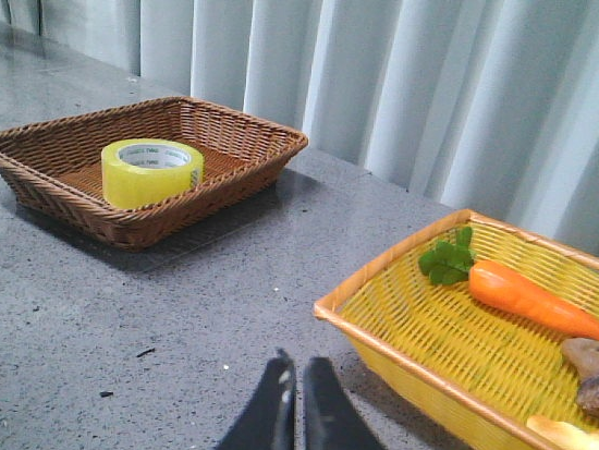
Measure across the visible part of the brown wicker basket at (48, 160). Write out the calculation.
True span ~ 33.9 cm
Edges: (17, 200), (306, 143)
Apparent span = sqrt((306 - 17)**2 + (200 - 143)**2) = 295 px
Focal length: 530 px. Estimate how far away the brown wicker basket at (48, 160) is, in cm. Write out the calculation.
Distance from the camera = focal length * true span / apparent span = 530 * 33.9 / 295 = 60.9 cm
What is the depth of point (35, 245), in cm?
52.7
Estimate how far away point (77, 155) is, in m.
0.658
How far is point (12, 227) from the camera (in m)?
0.551
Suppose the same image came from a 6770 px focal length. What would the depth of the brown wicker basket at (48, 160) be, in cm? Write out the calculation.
Distance from the camera = focal length * true span / apparent span = 6770 * 33.9 / 295 = 778.0 cm
